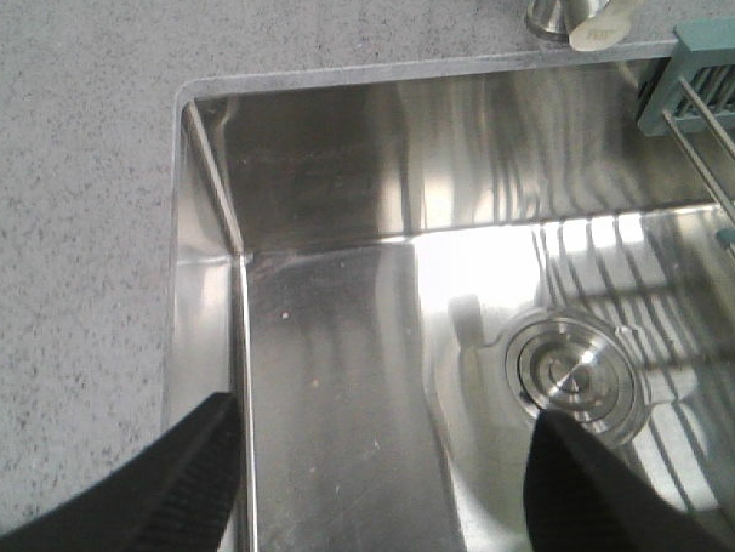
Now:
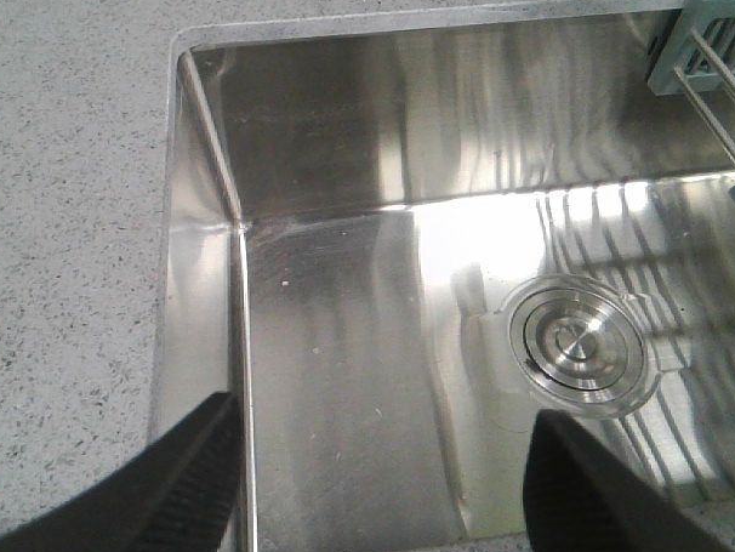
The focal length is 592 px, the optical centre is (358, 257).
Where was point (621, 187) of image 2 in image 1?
[615, 219]
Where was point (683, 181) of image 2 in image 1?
[675, 213]
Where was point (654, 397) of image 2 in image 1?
[646, 429]
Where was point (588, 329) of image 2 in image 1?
[581, 361]
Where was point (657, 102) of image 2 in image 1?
[648, 141]
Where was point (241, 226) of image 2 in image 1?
[242, 258]
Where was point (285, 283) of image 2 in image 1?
[285, 315]
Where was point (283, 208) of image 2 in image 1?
[284, 241]
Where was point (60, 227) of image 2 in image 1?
[70, 286]
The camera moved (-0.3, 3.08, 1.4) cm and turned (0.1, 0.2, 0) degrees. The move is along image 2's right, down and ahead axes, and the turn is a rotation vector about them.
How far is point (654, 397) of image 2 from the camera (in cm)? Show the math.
Match in image 1: (646, 429)
Lens distortion: small
Corrected for the turn = (646, 429) rotated by (-0.1, -0.2, 0) degrees = (644, 430)
Disparity in y = 430 - 397 = 33 px
Pixels from centre = 430 - 257 = 173 px
Depth = (focal length * move down - pixels from centre * move ahead) / disparity = (592 * 3.08 - 173 * 1.4) / 33 = (1823.36 - 242.2) / 33 = 1581.16 / 33 = 47.9 cm
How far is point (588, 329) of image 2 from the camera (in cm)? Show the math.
Match in image 1: (581, 361)
Lens distortion: small
Corrected for the turn = (581, 361) rotated by (-0.1, -0.2, 0) degrees = (579, 362)
Disparity in y = 362 - 329 = 33 px
Pixels from centre = 362 - 257 = 105 px
Depth = (focal length * move down - pixels from centre * move ahead) / disparity = (592 * 3.08 - 105 * 1.4) / 33 = (1823.36 - 147) / 33 = 1676.36 / 33 = 50.8 cm
